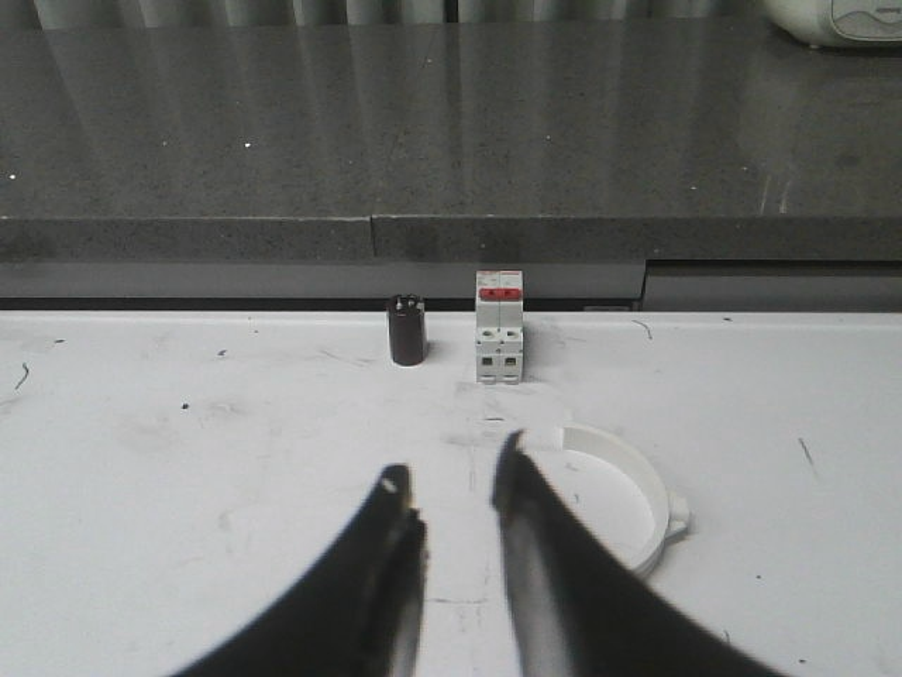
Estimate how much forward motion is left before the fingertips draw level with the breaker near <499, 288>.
about 15 in

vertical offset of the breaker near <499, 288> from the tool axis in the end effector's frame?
3 in down

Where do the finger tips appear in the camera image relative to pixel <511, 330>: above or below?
below

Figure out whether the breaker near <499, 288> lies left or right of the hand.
right

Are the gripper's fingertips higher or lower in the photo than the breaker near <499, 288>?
lower

